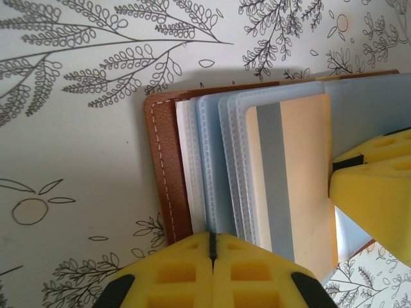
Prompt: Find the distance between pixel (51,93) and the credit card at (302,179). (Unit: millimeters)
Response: 93

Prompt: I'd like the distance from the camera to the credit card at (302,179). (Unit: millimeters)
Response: 101

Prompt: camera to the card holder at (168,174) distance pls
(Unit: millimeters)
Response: 86

